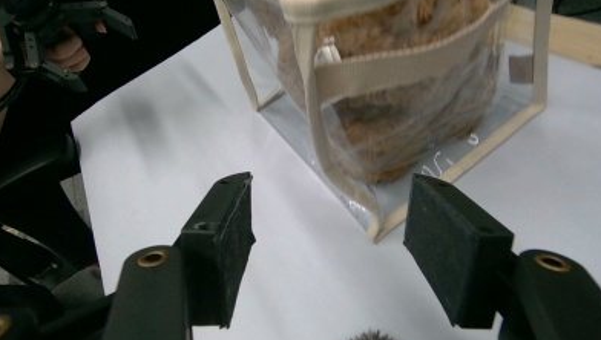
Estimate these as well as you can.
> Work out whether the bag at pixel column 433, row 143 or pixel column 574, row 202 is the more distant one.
the bag at pixel column 433, row 143
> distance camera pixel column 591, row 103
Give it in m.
0.287 m
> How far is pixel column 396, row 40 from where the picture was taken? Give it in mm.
185 mm
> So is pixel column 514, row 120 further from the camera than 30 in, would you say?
no
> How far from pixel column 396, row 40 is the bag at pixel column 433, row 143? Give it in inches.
5.3 in
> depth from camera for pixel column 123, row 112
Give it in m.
0.545 m
